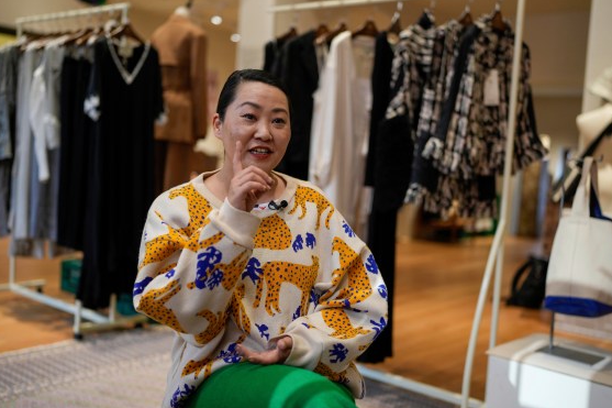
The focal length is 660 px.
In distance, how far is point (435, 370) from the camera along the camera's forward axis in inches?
140

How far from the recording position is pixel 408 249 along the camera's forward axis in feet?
29.2

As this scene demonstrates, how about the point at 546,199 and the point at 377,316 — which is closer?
the point at 377,316

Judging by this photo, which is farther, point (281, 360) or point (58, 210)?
point (58, 210)

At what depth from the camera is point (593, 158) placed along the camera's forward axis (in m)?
2.42

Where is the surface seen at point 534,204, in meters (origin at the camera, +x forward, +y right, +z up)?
(12.35, 4.31, 0.00)

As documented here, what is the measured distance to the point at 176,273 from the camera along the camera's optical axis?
1325 mm

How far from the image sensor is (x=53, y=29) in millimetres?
6396

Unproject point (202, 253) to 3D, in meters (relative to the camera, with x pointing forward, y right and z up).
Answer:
(1.30, -0.21, -0.10)

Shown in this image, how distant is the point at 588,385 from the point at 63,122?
9.75ft

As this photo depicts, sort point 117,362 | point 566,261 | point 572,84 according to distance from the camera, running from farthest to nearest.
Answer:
point 572,84 → point 117,362 → point 566,261

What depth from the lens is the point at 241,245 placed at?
1.30 m

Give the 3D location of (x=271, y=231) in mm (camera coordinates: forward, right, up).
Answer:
(1533, -80, -64)

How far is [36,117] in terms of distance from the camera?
12.3ft

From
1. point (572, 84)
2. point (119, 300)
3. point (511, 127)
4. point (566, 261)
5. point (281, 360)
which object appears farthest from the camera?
point (572, 84)

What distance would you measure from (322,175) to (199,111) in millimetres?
1298

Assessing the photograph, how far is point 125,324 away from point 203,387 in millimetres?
2801

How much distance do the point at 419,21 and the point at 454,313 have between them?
2.62 m

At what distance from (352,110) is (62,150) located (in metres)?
1.69

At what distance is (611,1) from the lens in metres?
4.67

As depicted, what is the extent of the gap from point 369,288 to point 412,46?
171cm

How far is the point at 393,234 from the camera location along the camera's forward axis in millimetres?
3095
